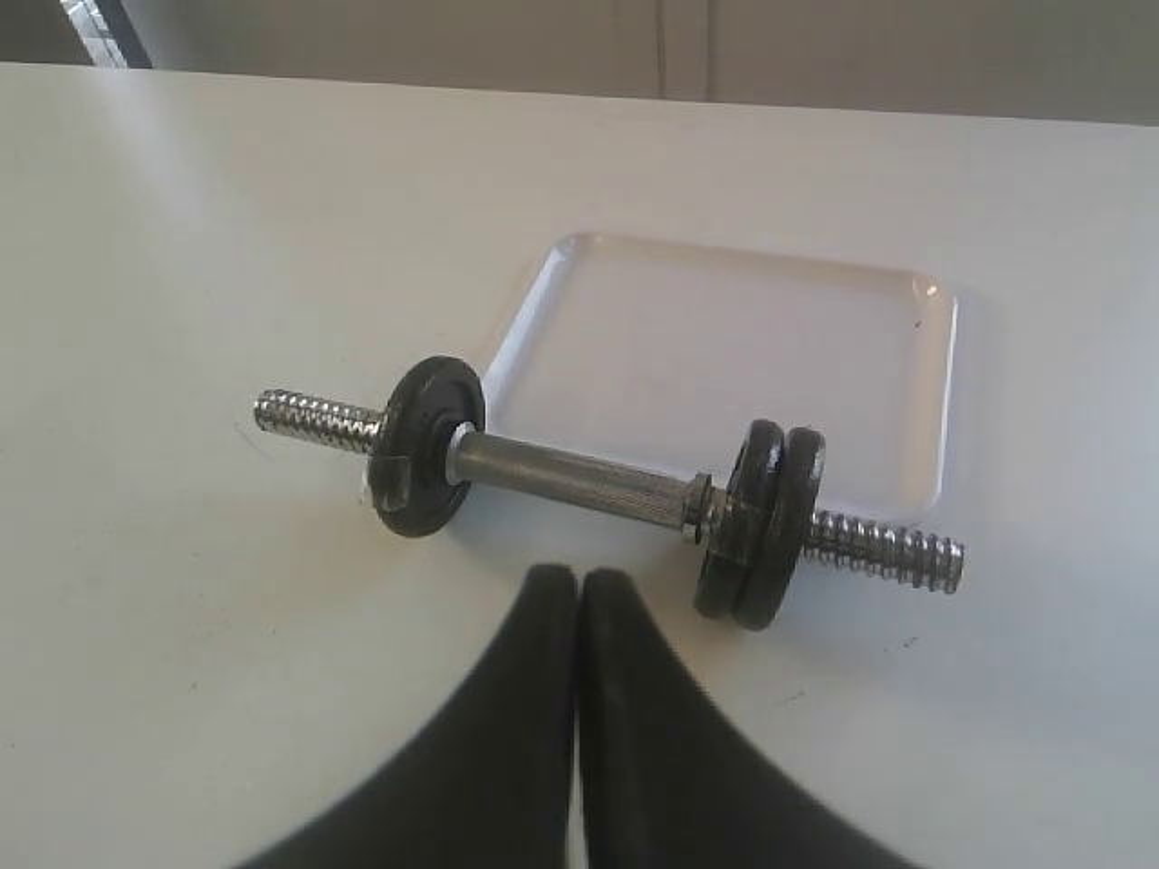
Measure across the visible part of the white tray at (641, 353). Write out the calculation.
Real size: about 25.8 cm
Edges: (518, 313), (946, 407)
Apparent size = sqrt((946 - 518)^2 + (407 - 313)^2) = 438 px
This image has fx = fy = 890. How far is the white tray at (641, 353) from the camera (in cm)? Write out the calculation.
Distance = focal length * real size / apparent size = 890 * 25.8 / 438 = 52.4 cm
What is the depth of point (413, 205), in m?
0.675
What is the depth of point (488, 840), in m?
0.061
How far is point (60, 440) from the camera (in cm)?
55.7
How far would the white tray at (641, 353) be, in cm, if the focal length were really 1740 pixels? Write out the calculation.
Distance = focal length * real size / apparent size = 1740 * 25.8 / 438 = 102.5 cm
